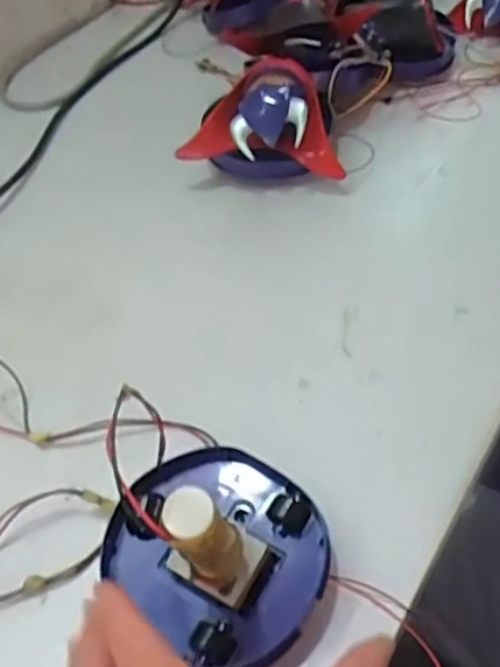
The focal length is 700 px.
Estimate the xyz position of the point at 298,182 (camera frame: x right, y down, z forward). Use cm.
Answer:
(4.0, -12.1, 56.0)

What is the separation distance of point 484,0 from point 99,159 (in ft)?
1.340

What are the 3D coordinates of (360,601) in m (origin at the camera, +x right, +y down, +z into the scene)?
(0.056, 0.135, 0.352)

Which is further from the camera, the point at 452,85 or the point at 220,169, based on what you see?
the point at 452,85

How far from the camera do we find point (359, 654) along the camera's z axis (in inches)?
10.61

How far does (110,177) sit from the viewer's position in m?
0.593

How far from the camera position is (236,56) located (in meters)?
0.622

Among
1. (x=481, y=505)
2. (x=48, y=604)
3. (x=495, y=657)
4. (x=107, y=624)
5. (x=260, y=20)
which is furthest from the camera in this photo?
(x=260, y=20)

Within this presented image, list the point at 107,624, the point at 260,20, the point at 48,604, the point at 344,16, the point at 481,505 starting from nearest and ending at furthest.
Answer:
the point at 107,624 → the point at 48,604 → the point at 481,505 → the point at 344,16 → the point at 260,20

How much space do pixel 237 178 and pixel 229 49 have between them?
0.437 ft

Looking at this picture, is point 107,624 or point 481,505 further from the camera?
point 481,505

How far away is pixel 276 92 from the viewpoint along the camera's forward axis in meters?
0.531

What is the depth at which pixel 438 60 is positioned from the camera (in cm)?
64.4

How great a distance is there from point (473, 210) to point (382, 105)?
142 mm

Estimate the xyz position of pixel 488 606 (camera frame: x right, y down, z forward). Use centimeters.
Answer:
(17.8, 20.3, 51.3)

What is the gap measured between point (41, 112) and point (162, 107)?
124 mm

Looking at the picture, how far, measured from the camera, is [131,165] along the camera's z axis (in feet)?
1.988

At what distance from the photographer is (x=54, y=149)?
61.2 cm

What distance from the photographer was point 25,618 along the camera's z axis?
0.369 meters

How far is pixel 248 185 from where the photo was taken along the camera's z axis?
22.47 inches

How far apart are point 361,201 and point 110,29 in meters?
0.414

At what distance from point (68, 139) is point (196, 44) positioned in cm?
20.7
